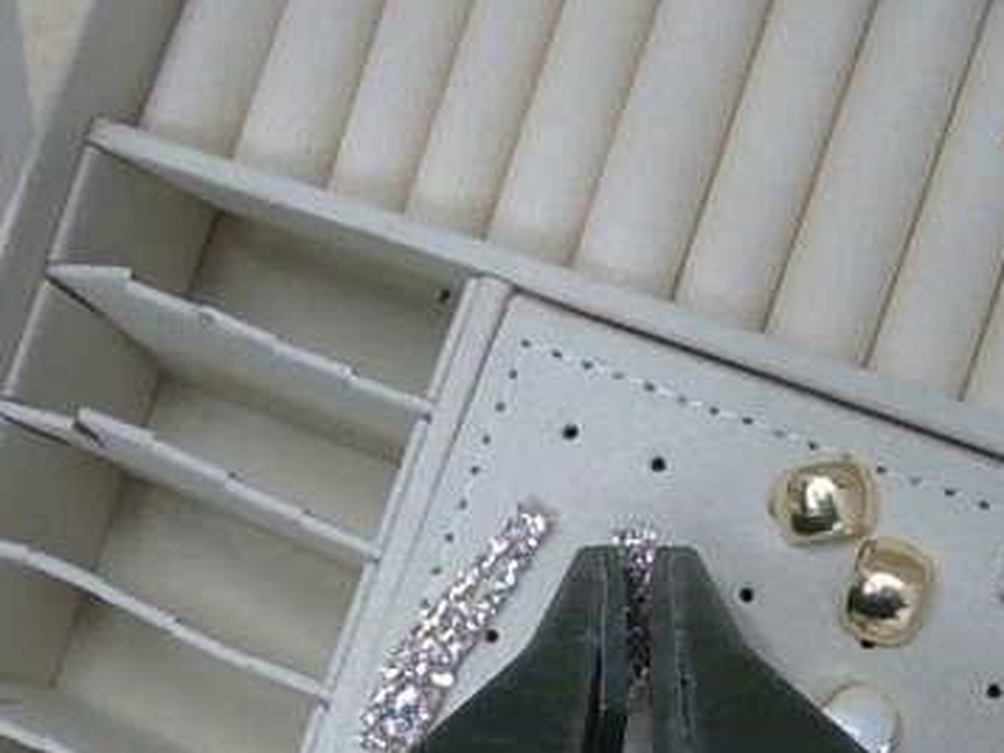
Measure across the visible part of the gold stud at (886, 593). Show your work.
Physical span ≈ 1.3 cm
Opposite edges: (870, 643), (904, 542)
Span in pixels = √((904 - 870)² + (643 - 542)²) = 107 px
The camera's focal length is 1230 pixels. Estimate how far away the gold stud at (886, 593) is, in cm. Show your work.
Depth = focal length · physical span / span in pixels = 1230 · 1.3 / 107 = 14.9 cm
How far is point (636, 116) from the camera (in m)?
0.166
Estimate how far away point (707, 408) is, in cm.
15.7
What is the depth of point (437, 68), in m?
0.173
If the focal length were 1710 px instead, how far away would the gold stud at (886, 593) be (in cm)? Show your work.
Depth = focal length · physical span / span in pixels = 1710 · 1.3 / 107 = 20.8 cm
